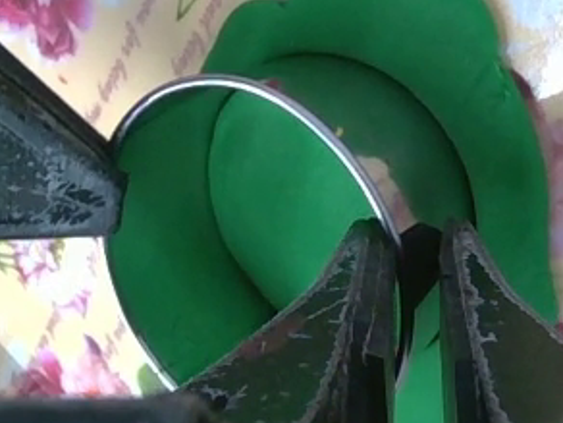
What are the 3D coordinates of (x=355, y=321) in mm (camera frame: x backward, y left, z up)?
(-98, -9, -13)

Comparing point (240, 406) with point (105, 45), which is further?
point (105, 45)

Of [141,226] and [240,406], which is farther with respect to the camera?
[141,226]

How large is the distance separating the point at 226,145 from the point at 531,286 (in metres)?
0.07

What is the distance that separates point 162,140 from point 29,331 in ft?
0.37

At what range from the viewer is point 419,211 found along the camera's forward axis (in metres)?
0.14

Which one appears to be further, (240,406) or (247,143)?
(247,143)

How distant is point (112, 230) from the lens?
163 mm

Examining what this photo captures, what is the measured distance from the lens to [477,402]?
72mm

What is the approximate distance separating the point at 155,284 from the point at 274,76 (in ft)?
0.17

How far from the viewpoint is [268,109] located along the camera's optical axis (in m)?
0.17

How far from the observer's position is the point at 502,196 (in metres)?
0.15

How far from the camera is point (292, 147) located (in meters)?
0.17

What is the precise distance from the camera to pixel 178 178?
0.18 m

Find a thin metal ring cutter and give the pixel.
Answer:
(261, 93)

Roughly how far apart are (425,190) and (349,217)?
24 millimetres

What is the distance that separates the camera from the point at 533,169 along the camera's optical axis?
5.85 inches

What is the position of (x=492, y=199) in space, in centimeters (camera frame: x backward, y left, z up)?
(-15.5, -4.0, 0.2)
